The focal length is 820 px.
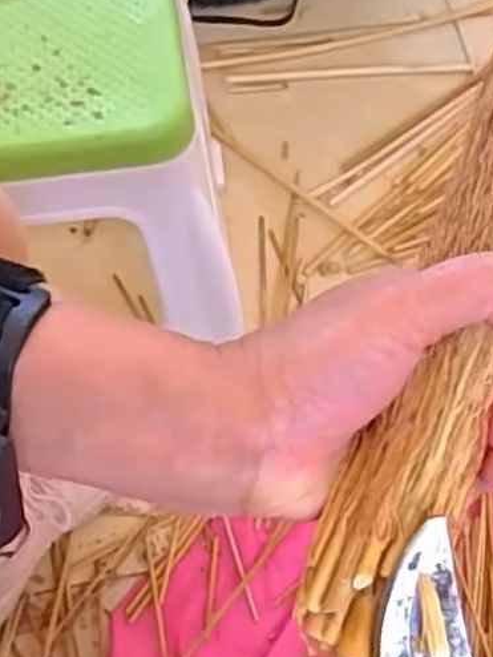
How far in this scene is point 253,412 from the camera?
0.242m

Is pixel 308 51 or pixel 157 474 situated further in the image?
pixel 308 51

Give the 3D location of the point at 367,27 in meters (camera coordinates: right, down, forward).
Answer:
(0.148, -0.360, 1.030)

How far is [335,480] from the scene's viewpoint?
0.261m

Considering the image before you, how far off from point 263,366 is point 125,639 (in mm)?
515

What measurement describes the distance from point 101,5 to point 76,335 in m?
0.385

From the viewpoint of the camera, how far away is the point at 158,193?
55.5 cm

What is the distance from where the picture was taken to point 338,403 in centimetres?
24.3

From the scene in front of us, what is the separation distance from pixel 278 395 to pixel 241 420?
14mm

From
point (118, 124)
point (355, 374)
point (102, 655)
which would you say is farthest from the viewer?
point (102, 655)

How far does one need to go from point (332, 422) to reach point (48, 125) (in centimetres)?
34.9

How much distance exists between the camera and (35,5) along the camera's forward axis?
1.882 ft

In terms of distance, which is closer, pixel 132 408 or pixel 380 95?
pixel 132 408

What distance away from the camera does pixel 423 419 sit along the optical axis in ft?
0.826

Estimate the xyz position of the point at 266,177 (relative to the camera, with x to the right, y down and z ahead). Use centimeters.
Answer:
(2.3, -16.4, 93.0)

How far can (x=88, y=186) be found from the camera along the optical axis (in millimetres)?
543

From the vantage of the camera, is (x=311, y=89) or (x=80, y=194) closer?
(x=80, y=194)

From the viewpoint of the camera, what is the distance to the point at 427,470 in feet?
0.812

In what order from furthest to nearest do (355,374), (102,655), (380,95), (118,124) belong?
(380,95)
(102,655)
(118,124)
(355,374)

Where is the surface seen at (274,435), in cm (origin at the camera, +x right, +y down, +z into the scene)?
(0.8, 3.2, 24.5)

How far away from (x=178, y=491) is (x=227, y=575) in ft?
1.589

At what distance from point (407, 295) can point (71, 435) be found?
112 millimetres

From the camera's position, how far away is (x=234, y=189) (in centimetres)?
94.2
